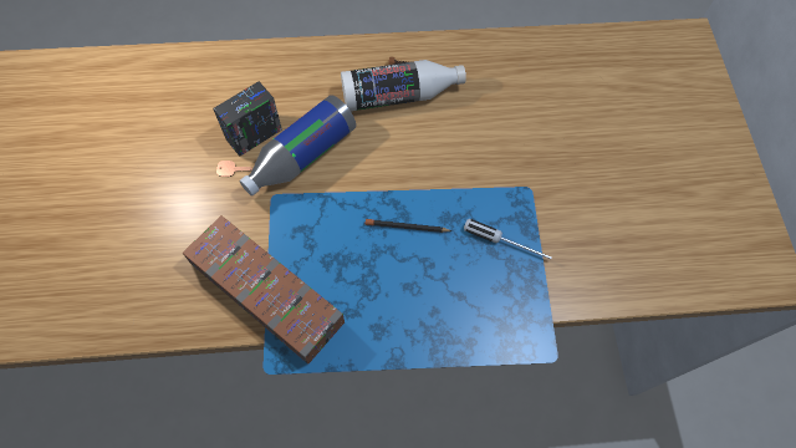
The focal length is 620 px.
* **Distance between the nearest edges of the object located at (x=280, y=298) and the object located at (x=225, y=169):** 9 cm
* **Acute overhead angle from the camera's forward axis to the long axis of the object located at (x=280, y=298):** 54 degrees
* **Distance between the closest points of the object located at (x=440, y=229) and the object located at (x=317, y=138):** 12 cm
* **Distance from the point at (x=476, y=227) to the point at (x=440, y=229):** 5 cm
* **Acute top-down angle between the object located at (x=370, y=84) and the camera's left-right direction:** 11 degrees
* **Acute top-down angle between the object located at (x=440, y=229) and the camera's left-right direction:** 6 degrees
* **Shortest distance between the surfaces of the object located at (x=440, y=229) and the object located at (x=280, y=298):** 13 cm
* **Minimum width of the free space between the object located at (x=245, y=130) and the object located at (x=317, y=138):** 3 cm
